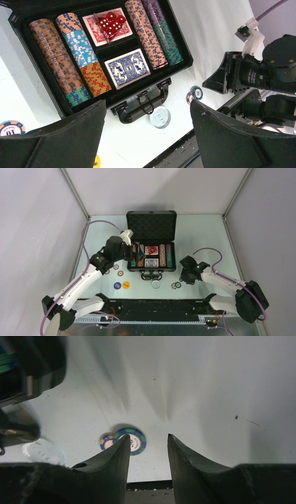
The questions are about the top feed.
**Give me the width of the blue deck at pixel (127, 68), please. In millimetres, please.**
roughly 87 millimetres

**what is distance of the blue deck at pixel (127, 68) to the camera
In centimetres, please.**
33.6 centimetres, roughly.

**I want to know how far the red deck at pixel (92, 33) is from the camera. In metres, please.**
About 0.313 metres from the camera.

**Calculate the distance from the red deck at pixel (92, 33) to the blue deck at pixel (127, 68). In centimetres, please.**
Around 10.2 centimetres.

